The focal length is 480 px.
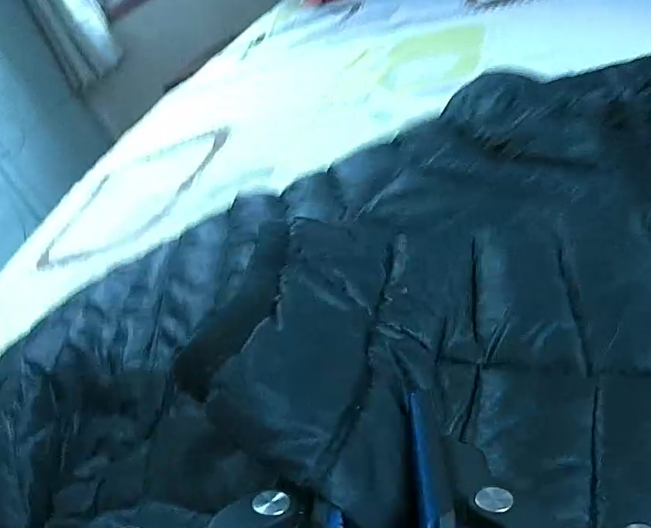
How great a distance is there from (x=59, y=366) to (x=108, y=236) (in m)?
0.252

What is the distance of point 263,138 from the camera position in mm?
464

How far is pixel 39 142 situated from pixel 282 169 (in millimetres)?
2077

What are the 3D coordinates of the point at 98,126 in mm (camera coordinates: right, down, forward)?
(-1193, -719, 2212)

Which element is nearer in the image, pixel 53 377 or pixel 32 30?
pixel 53 377

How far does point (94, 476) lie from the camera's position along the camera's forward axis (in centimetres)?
18.0

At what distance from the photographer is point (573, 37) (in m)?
0.382

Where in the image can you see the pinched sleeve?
(293, 345)

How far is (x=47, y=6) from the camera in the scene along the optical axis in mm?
1706

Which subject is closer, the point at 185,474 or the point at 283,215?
the point at 185,474

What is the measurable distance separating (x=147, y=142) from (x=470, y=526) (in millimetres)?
707

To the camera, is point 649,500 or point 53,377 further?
point 53,377

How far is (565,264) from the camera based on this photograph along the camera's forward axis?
0.562 ft

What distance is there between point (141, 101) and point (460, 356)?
235.0cm

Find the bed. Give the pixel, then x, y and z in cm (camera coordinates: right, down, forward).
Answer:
[378,28], at (7.1, -35.8, 65.5)

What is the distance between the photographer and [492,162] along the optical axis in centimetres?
23.8

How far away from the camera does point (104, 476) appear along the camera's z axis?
0.587 feet

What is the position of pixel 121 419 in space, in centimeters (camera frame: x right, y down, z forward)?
(-9.8, 7.1, 20.1)

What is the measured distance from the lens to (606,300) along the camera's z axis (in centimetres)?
15.1
